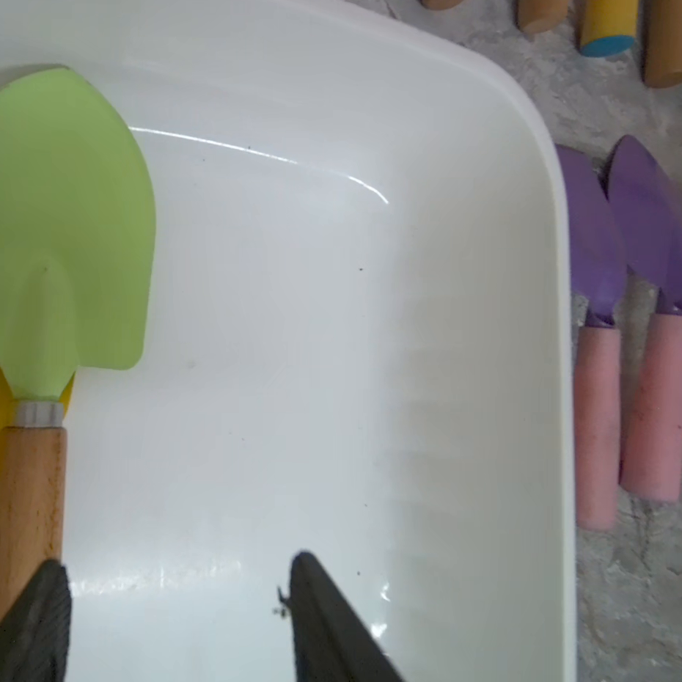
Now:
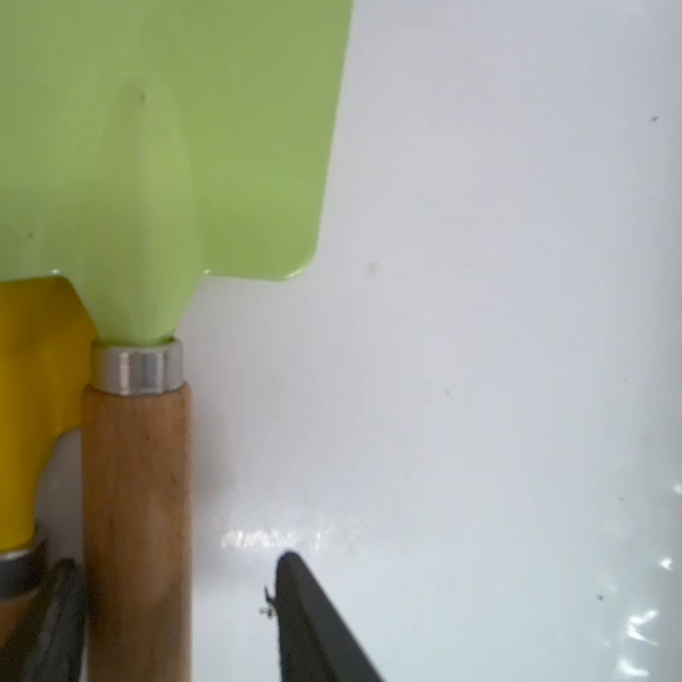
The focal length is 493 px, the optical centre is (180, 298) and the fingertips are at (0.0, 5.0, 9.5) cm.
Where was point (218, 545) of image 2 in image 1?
[89, 539]
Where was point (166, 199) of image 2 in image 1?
[58, 323]
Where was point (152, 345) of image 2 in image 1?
[44, 400]
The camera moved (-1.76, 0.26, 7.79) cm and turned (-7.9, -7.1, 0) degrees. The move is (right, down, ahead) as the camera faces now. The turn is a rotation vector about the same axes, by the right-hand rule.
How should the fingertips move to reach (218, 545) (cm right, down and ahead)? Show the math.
Match in image 1: (89, 539)
Lens distortion: small
Corrected for the turn = (89, 539) rotated by (7.9, 7.1, 0) degrees = (154, 457)
Shift in y = 457 − 545 = -88 px
Pixels from centre = 457 − 298 = 159 px
Depth = (focal length × move down − pixels from centre × move ahead) / shift = (493 × 0.26 − 159 × 7.79) / (-88) = (128.18 − 1238.61) / (-88) = -1110.43 / (-88) = 12.6 cm
Right of the camera ≈ 1.0 cm
Down from the camera ≈ 5.9 cm
From the fingertips = (right, down, depth) − fingertips = (1.0, 5.9, 12.6) − (0.0, 5.0, 9.5) = (1.0, 0.9, 3.1) cm
Between the fingers? no
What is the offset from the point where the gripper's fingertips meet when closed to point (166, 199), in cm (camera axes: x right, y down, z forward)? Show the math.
Match in image 1: (58, 323)
Lens distortion: small, but non-square pixels can throw off triangulation
Estimated depth ≈ 8.2 cm
Right of the camera = (x − centre x) × depth / focal length = (166 − 180) × 8.2 / 493 = -0.2 cm
Down from the camera = (y − centre y) × depth / focal length = (199 − 298) × 8.2 / 493 = -1.6 cm
From the fingertips = (right, down, depth) − fingertips = (-0.2, -1.6, 8.2) − (0.0, 5.0, 9.5) = (-0.2, -6.6, -1.3) cm
Between the fingers? no
